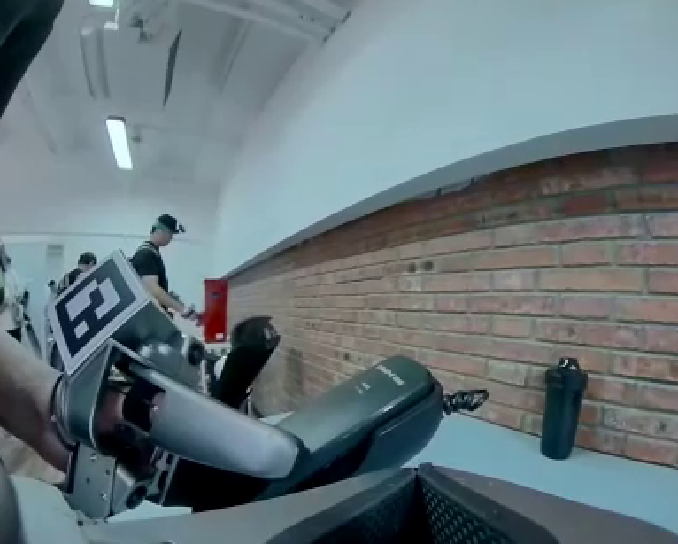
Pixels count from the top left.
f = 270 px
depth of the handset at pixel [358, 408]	13.3 cm
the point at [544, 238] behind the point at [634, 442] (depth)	26.6 cm
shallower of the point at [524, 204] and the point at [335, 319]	the point at [524, 204]
